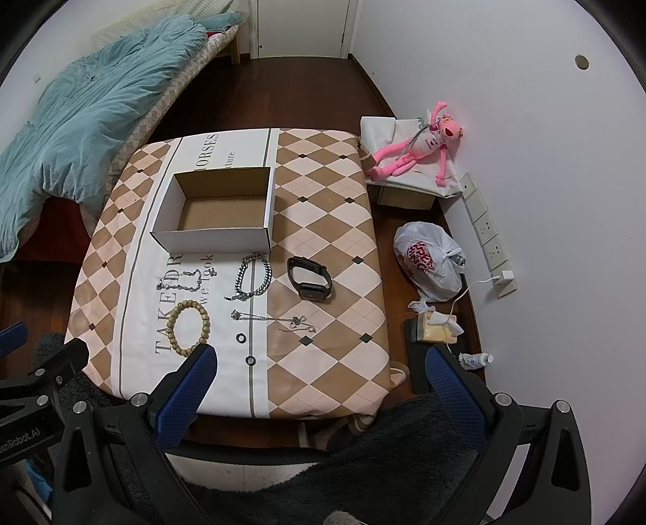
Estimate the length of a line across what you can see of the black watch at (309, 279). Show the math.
Real size ≈ 5.9 cm
Edges: (309, 259), (309, 300)
Apparent size = 300 - 259 = 41 px
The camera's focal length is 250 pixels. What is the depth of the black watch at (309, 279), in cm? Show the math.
Depth = focal length · real size / apparent size = 250 · 5.9 / 41 = 36.0 cm
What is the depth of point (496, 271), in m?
0.641
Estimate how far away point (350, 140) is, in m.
0.507
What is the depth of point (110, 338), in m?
0.292
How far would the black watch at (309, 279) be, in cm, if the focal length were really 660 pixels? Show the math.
Depth = focal length · real size / apparent size = 660 · 5.9 / 41 = 95.0 cm
